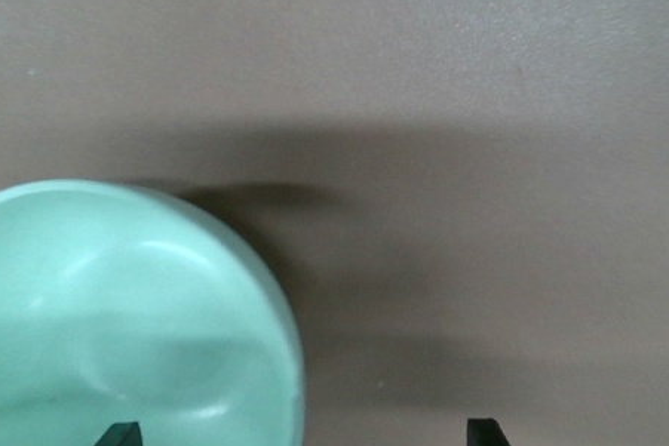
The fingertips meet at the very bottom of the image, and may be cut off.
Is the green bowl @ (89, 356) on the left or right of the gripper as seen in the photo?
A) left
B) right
A)
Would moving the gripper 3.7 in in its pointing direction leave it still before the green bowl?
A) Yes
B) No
B)
